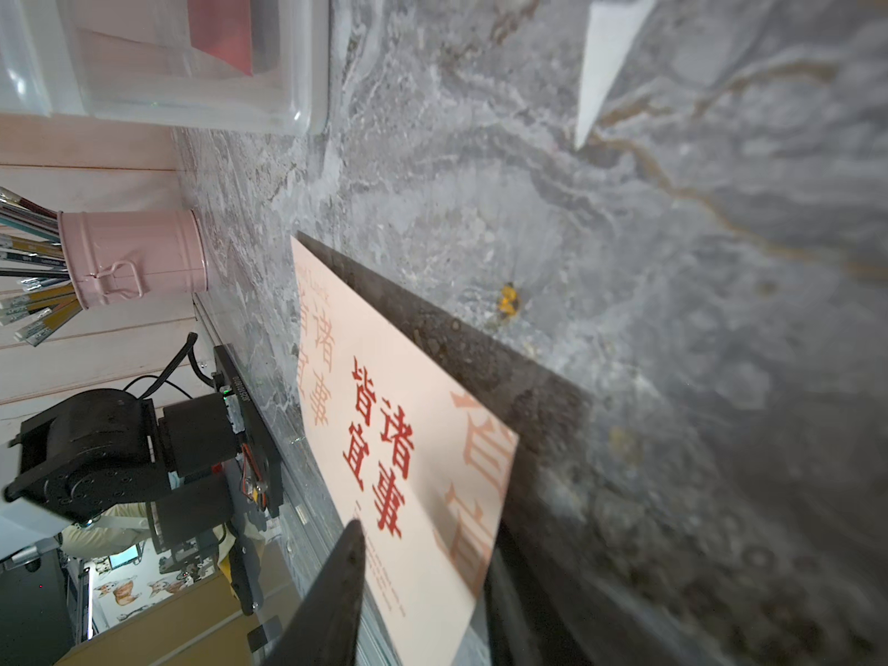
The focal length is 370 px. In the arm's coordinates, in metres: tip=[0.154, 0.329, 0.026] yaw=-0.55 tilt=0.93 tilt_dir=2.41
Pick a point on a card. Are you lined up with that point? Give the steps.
Card: pixel (405, 438)
Going straight down, the gripper lands at: (439, 534)
Gap right in the image ≈ -0.019 m
Gap up in the image ≈ 0.015 m
Image right, in the arm's axes = (cos(yaw), sin(yaw)) = (cos(-0.55), sin(-0.55)) = (0.853, -0.523)
Image up, in the arm's axes = (-sin(yaw), cos(yaw)) = (0.523, 0.853)
Move = gap right × image right + gap up × image up = -0.019 × (0.853, -0.523) + 0.015 × (0.523, 0.853) = (-0.008, 0.023) m
Goal = tip + move = (0.154, 0.329) + (-0.008, 0.023) = (0.146, 0.352) m
Distance to move = √((-0.008)² + 0.023²) = 0.024 m
Lined up (within 0.02 m)? 0.024 ≥ 0.02, so no
